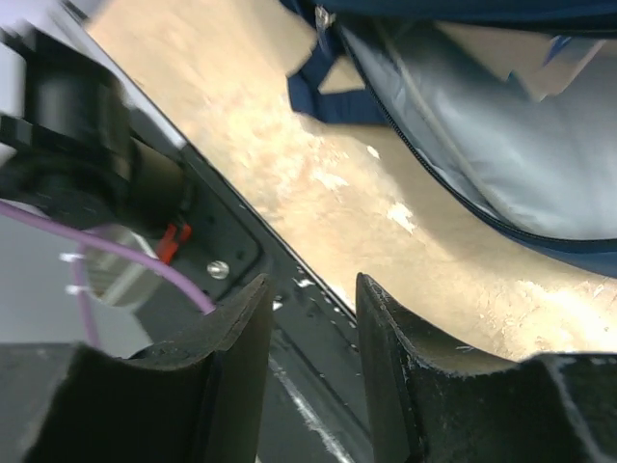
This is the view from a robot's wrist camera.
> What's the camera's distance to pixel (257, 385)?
Depth: 4.4 in.
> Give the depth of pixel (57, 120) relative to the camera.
Its depth is about 7.2 in.
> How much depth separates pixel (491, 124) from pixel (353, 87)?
It's 3.1 in deeper.
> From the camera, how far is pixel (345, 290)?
It's about 10.4 in away.
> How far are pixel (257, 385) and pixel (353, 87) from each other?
approx 9.7 in
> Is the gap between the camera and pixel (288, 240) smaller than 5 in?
No.
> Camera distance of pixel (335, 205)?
It's roughly 11.0 in from the lens.
